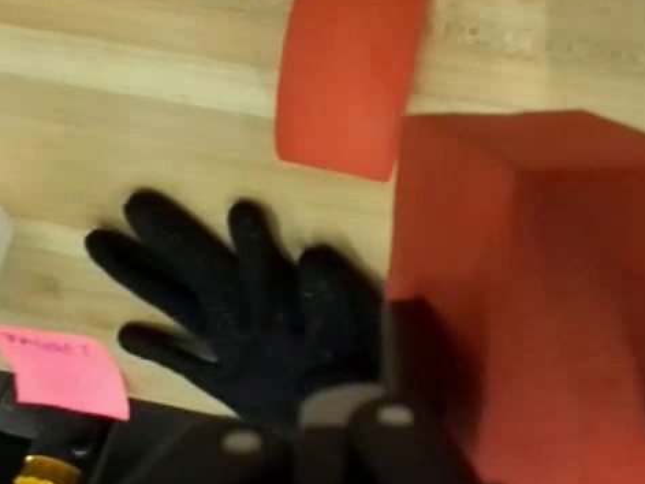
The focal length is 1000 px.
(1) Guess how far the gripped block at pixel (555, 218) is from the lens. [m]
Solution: About 0.140 metres.
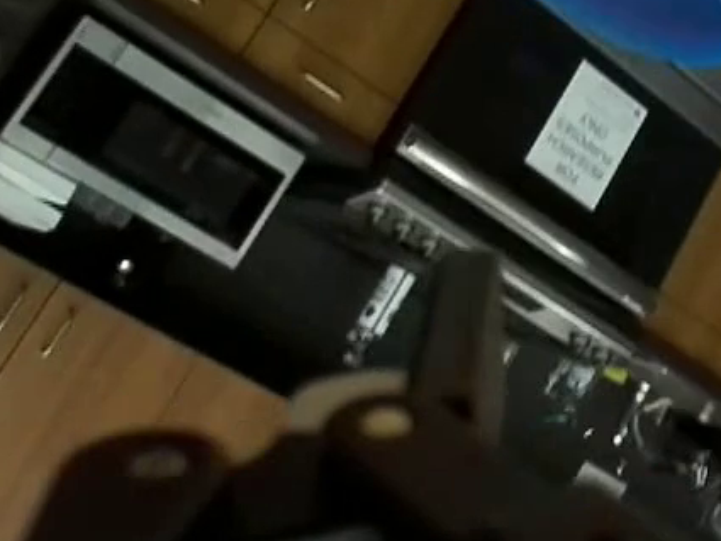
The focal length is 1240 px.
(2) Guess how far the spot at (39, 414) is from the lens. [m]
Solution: About 2.938 metres.
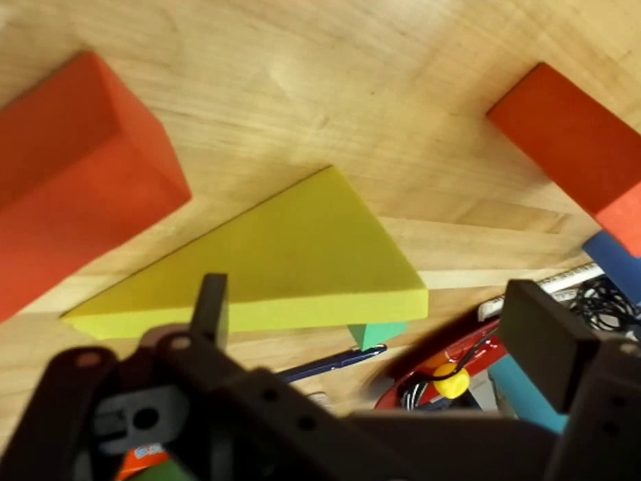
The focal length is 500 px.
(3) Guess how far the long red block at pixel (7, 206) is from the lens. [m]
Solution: About 0.117 metres.
